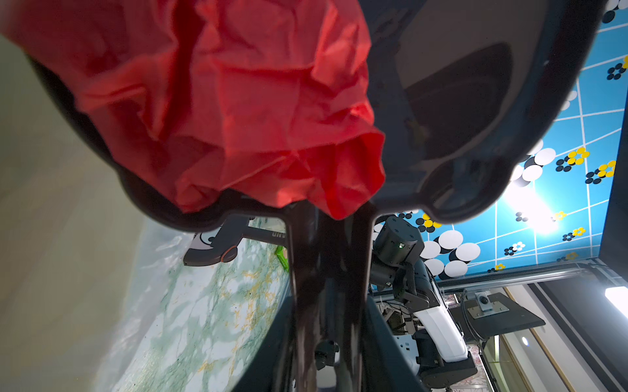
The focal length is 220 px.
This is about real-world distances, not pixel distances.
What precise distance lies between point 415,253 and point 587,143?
56.6cm

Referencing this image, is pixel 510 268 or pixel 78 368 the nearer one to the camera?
pixel 78 368

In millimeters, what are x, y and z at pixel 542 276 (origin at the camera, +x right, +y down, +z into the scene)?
(689, 289, 707)

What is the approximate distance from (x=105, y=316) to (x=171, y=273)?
89 millimetres

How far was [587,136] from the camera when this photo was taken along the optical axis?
0.54m

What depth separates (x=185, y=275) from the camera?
38.3 centimetres

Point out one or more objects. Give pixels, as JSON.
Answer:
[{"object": "wad", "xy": [221, 102]}, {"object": "pan", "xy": [476, 85]}]

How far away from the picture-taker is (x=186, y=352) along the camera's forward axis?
1.157 feet

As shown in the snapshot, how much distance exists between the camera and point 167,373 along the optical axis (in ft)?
1.05

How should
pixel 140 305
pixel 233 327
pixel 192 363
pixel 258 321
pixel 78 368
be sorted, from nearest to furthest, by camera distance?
1. pixel 78 368
2. pixel 140 305
3. pixel 192 363
4. pixel 233 327
5. pixel 258 321

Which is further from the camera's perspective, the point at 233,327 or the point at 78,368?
the point at 233,327

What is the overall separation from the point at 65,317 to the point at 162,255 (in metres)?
0.12

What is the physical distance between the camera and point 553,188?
1.997 ft

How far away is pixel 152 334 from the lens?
316mm

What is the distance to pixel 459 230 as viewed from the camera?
27.35 inches

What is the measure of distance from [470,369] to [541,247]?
0.48 m

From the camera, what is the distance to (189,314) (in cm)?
37.2

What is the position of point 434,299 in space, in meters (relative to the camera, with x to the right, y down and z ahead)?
(0.198, 0.204, 0.406)
